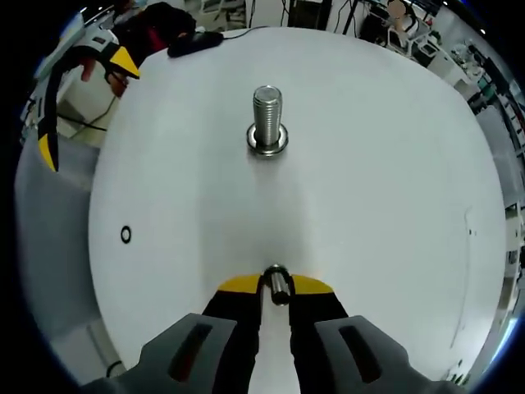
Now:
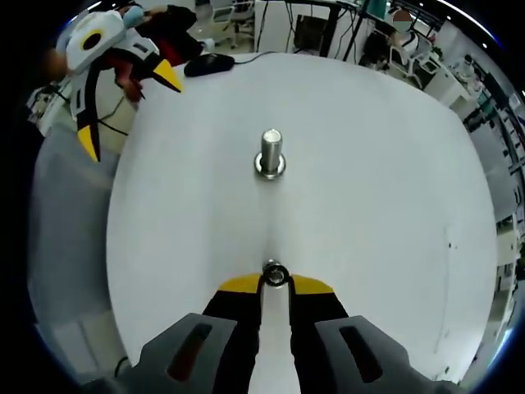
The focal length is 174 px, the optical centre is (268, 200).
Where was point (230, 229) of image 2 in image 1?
[221, 222]
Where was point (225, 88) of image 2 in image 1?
[212, 63]
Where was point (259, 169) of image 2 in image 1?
[254, 144]
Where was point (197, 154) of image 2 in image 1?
[180, 135]
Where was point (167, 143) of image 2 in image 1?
[148, 127]
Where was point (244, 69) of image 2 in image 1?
[234, 43]
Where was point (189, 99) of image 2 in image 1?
[173, 80]
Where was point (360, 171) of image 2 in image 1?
[375, 146]
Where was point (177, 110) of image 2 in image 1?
[160, 92]
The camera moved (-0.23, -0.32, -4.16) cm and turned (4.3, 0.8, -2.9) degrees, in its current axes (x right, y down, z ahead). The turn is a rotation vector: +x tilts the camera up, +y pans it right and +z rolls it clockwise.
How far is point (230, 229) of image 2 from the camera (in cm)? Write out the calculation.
Match in image 1: (221, 222)
Lens distortion: small
Corrected for the turn = (221, 222) rotated by (-4.3, -0.8, 2.9) degrees = (216, 233)
Shift in x = 216 − 230 = -14 px
Pixels from centre = 216 − 268 = -52 px
Depth = (focal length × move right − pixels from centre × move ahead) ÷ shift = (174 × (-0.23) − (-52) × (-4.16)) ÷ (-14) = (-40.02 − 216.32) ÷ (-14) = -256.34 ÷ (-14) = 18.3 cm
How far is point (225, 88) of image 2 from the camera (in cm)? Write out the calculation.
Match in image 1: (212, 63)
Lens distortion: too large to triangulate
Estimated depth ≈ 25.5 cm
